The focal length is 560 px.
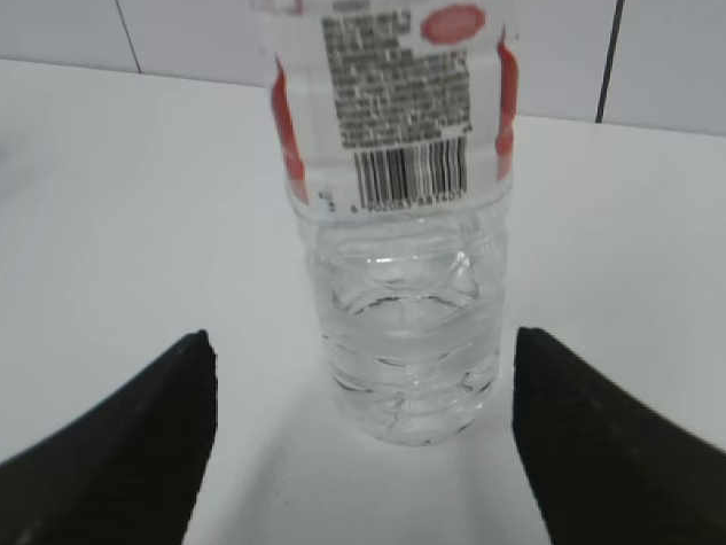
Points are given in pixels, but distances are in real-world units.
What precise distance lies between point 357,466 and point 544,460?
4.74 inches

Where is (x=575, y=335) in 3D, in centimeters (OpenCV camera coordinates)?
(9.4, 2.8, 25.1)

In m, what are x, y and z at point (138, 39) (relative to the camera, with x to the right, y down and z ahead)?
(-0.204, -0.211, 0.508)

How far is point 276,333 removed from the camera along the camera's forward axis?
0.268m

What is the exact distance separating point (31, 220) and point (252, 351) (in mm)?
201

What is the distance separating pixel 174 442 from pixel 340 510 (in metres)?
0.117

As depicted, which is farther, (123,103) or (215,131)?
(123,103)

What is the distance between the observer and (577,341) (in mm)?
248

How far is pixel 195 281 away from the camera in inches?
11.87

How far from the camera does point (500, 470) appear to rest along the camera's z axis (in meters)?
0.206

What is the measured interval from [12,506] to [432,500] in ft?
0.522

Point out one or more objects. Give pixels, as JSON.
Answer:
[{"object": "bottle", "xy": [399, 226]}]

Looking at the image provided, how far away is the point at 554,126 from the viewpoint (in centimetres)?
39.4

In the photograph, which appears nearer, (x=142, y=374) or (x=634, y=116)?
(x=142, y=374)

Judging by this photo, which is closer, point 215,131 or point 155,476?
point 155,476

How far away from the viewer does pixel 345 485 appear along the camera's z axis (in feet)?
0.680

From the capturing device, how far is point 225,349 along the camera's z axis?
26.3cm

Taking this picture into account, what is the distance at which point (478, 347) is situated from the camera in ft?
0.625
